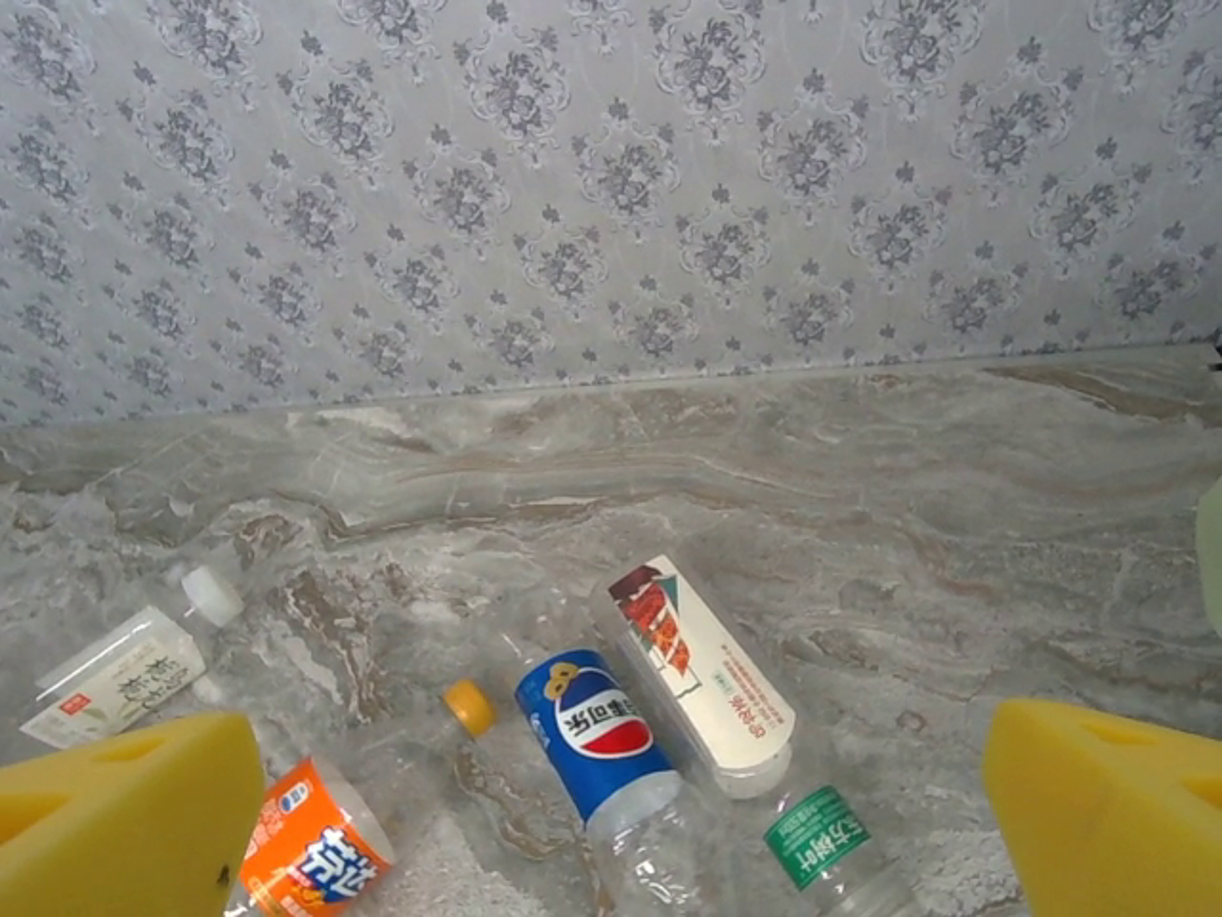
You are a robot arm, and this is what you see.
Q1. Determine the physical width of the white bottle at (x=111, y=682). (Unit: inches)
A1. 2.2 inches

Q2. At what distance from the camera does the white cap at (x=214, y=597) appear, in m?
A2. 0.468 meters

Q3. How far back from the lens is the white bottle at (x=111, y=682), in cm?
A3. 44.0 centimeters

